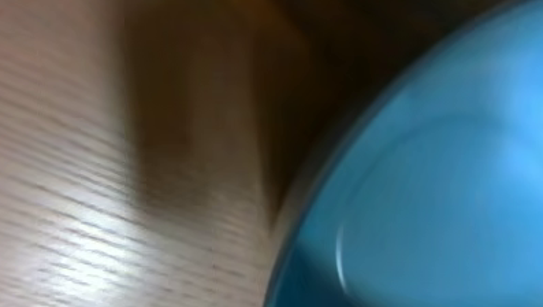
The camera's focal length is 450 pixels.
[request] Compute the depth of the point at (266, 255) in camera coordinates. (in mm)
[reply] 152 mm or so.
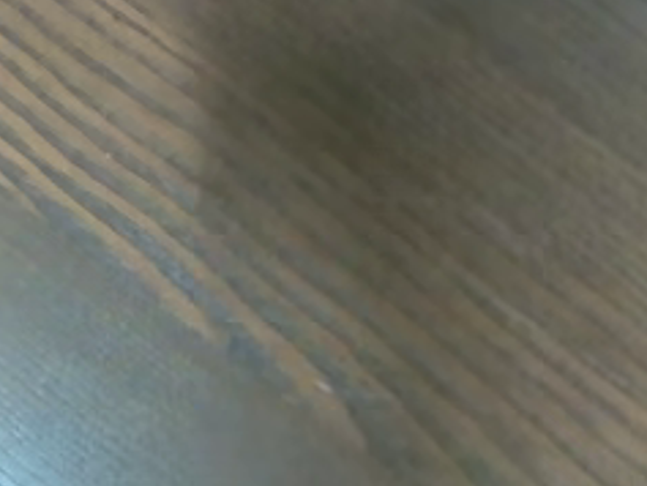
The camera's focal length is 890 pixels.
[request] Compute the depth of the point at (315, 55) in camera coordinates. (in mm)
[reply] 320 mm or so.
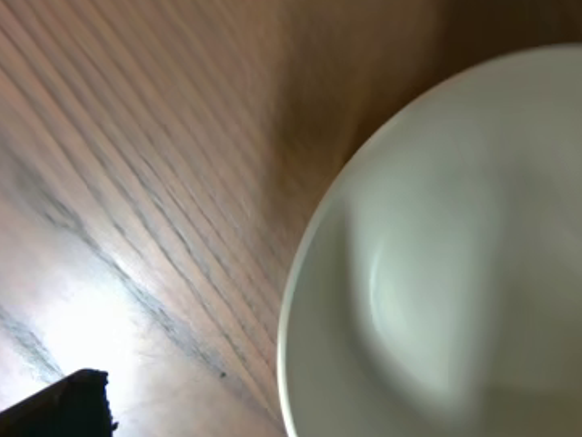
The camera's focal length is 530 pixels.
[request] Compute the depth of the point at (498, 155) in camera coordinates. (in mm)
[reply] 196 mm or so.
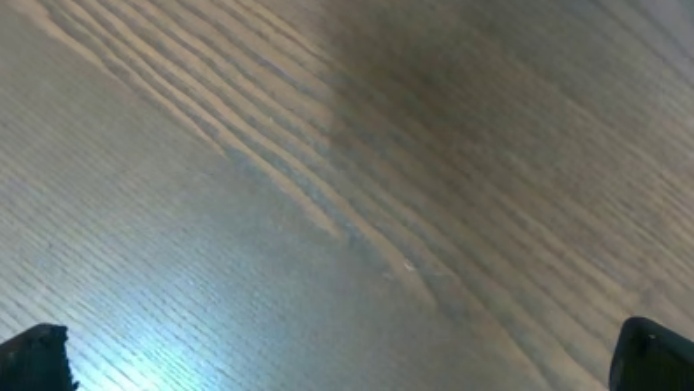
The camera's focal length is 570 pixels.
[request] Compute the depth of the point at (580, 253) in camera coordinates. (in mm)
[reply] 320 mm or so.
